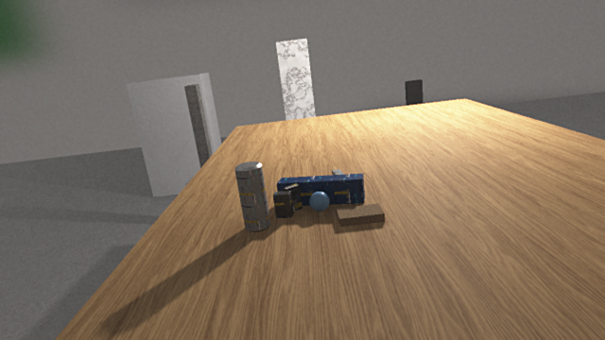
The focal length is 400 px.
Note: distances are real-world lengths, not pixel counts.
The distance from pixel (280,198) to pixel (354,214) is 16 centimetres.
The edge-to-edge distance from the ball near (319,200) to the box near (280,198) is 4 centimetres.
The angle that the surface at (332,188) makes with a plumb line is 0°.
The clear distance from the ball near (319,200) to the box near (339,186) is 1 centimetre.
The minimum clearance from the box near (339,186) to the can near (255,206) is 8 centimetres.
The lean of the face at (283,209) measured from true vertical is 0°.
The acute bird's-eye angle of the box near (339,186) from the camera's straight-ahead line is 77°.
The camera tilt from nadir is 73°.
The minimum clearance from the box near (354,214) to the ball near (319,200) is 3 centimetres.
